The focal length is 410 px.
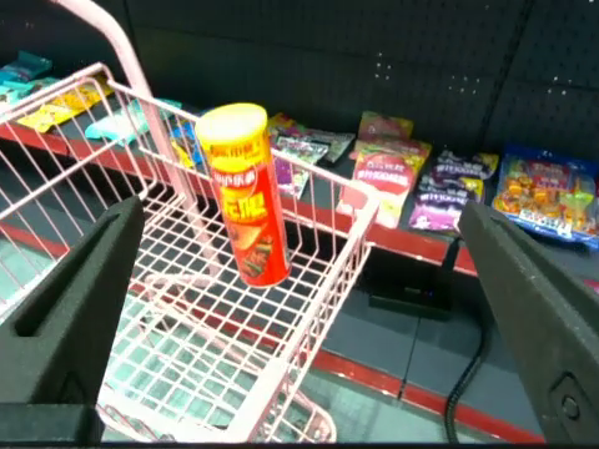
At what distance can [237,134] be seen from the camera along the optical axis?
34.5 cm

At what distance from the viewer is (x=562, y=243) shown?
64.6cm

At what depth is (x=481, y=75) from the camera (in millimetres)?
755

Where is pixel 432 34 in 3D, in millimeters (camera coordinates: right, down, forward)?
(238, -341, 738)

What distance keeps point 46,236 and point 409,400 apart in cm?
110.8

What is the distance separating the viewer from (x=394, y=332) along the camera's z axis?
3.159 feet

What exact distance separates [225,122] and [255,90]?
0.612 m

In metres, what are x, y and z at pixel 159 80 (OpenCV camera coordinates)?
(-0.355, -0.364, 0.999)

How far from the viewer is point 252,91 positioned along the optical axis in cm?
93.2

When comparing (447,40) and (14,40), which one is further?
(14,40)

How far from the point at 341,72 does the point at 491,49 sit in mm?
273

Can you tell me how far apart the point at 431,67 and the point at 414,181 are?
0.722ft

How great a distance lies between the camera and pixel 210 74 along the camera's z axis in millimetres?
941

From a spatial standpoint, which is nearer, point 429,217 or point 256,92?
point 429,217

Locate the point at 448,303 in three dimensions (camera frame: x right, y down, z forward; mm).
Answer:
(356, 190, 980)

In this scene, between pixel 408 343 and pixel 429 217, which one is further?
pixel 408 343

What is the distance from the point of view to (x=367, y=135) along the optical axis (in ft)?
2.861

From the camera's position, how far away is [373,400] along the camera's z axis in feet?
3.084

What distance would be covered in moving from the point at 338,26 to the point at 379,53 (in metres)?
0.094

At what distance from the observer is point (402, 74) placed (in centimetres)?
80.0

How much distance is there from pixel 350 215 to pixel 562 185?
14.53 inches
